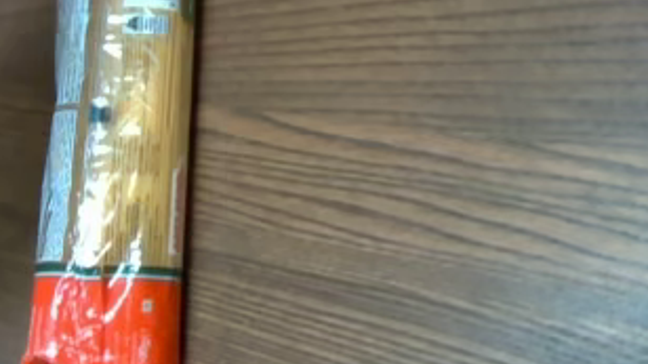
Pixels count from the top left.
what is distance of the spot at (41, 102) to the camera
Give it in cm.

43.1 centimetres.

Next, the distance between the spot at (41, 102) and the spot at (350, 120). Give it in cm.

21.1 centimetres.

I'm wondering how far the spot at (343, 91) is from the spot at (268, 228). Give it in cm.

7.5 centimetres.

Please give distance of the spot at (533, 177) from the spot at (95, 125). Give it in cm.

21.3 centimetres.

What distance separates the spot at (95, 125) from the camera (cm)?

35.2 centimetres.

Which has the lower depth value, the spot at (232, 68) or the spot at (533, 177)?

The spot at (533, 177).

